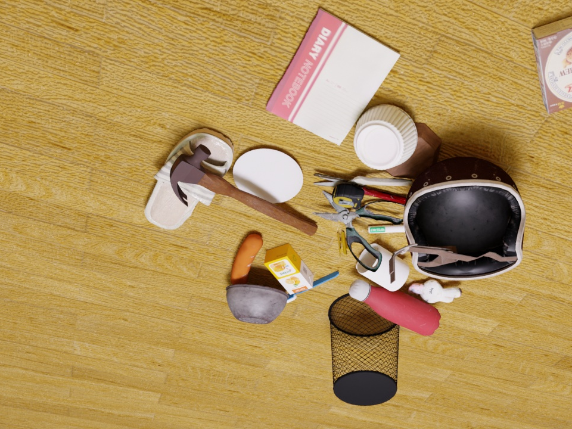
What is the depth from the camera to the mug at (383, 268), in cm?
121.4
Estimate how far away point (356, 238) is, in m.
1.11
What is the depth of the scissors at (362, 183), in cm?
107.1
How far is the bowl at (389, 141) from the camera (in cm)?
95.7
